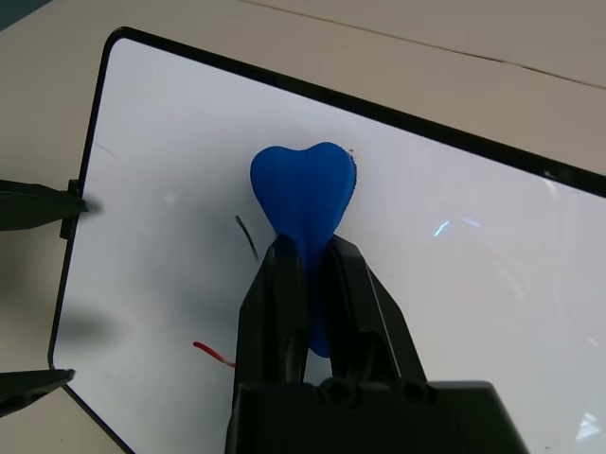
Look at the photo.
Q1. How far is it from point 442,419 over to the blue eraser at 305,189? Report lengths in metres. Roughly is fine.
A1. Approximately 0.08 metres

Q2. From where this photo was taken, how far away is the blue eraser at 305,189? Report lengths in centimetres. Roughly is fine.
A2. Approximately 12 centimetres

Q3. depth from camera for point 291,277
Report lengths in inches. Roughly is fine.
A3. Approximately 4 inches

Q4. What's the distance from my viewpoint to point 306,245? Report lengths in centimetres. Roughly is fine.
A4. Approximately 12 centimetres

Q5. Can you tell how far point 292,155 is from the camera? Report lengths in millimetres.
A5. Approximately 122 millimetres

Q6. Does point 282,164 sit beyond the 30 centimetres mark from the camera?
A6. No

